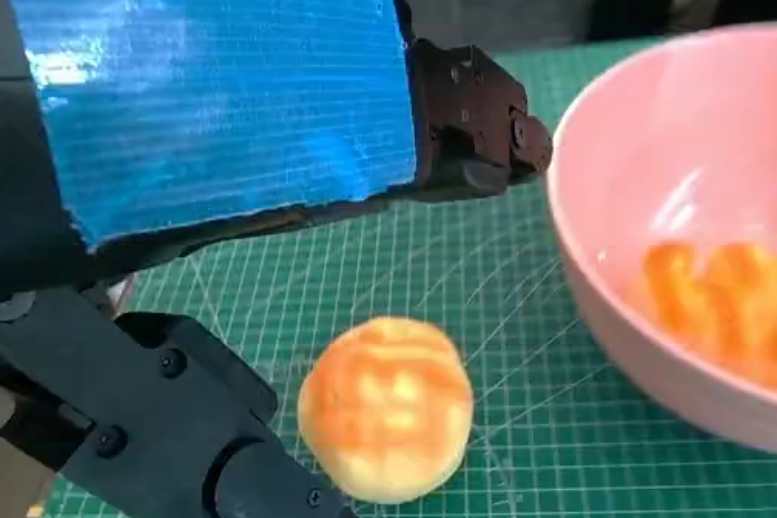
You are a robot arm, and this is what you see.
Input: Set the gripper width for the bun: how wide is it? Answer in cm. Just the number.
Output: 7.2
Input: In this picture, how far from the camera is the bun? Answer in cm. Just the number.
Output: 23.5
